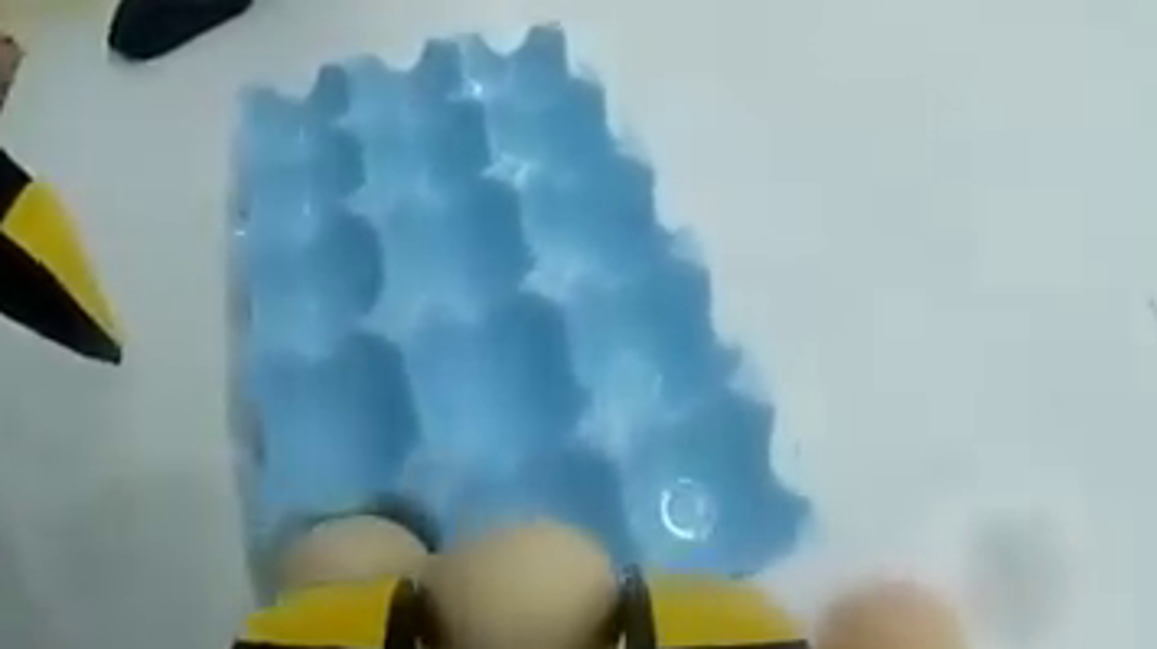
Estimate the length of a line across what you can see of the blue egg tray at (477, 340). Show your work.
Real size ≈ 15.4 cm
Edge pixels: (232, 313), (708, 299)
Size in the image = sqrt((708 - 232)^2 + (313 - 299)^2) = 476 px
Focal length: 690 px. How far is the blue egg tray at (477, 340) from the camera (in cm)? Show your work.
Distance = focal length * real size / size in the image = 690 * 15.4 / 476 = 22.3 cm
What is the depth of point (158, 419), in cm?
21.9
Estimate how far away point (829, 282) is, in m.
0.250
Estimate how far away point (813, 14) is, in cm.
37.2
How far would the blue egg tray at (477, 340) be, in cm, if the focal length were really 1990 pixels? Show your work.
Distance = focal length * real size / size in the image = 1990 * 15.4 / 476 = 64.4 cm
